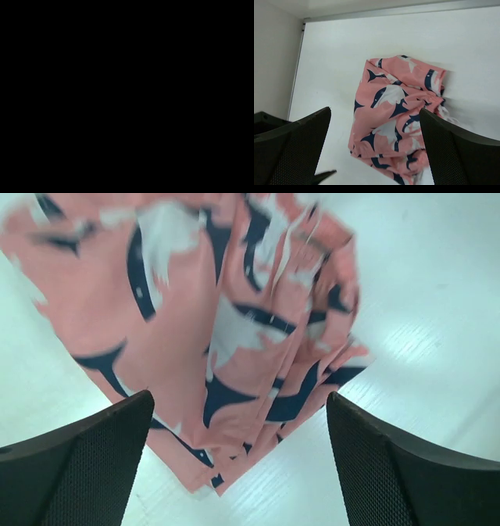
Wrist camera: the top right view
Input: In this picture, the shorts at 396,116 is left of the gripper or right?
Output: Right
